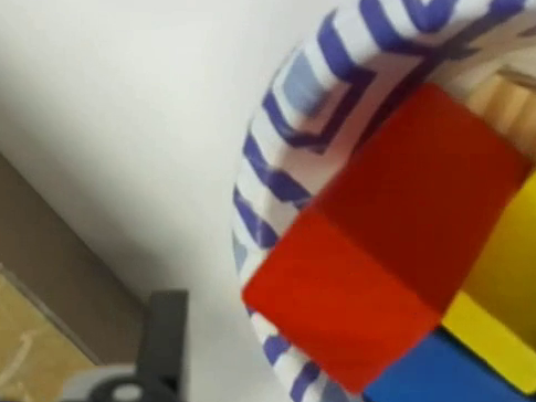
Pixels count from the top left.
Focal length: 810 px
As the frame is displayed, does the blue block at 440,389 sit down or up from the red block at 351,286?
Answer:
down
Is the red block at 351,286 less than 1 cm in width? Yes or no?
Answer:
No
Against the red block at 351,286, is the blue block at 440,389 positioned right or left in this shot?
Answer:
right
